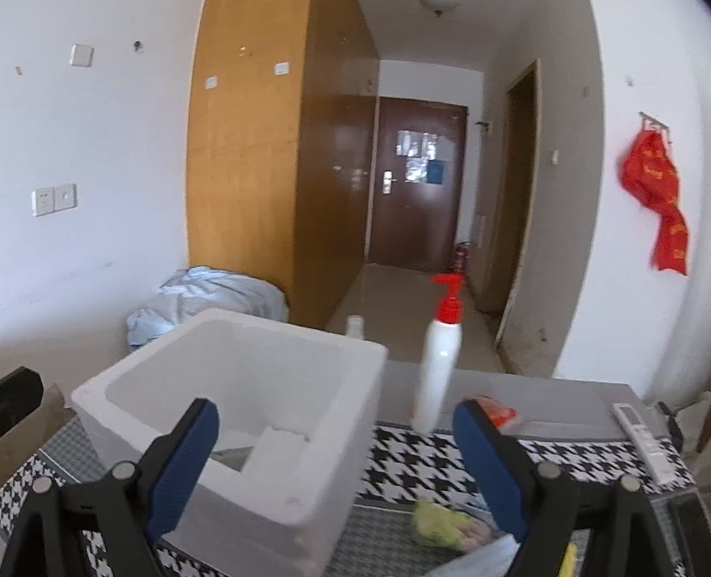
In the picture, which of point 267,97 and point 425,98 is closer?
point 267,97

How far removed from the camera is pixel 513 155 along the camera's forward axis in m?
2.302

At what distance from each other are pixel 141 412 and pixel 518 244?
9.236 ft

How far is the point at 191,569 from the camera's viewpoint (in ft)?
0.562

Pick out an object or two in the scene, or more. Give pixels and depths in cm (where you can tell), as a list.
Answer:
- houndstooth tablecloth (420, 462): 33.1 cm
- white foam block (276, 446): 27.6 cm
- white foam box (249, 430): 31.0 cm
- blue face mask (473, 571): 17.6 cm
- remote control (644, 440)
- dark phone (694, 536)

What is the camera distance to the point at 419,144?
344.0cm

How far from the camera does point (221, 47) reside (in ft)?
3.743

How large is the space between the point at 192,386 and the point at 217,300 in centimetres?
109.9

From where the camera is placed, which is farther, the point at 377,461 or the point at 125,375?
the point at 377,461

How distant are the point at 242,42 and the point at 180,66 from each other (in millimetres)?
310

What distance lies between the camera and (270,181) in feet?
4.376

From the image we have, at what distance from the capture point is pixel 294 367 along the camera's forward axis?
0.898 feet

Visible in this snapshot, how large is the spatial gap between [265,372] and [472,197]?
372.1cm

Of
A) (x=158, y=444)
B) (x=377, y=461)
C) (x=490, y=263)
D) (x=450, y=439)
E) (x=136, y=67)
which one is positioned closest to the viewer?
(x=158, y=444)

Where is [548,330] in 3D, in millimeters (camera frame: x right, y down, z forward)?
(959, 190, 1412)

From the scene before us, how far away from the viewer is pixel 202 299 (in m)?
1.279

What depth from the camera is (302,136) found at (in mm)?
1295

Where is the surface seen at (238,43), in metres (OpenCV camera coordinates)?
(-0.511, -1.156, 1.128)
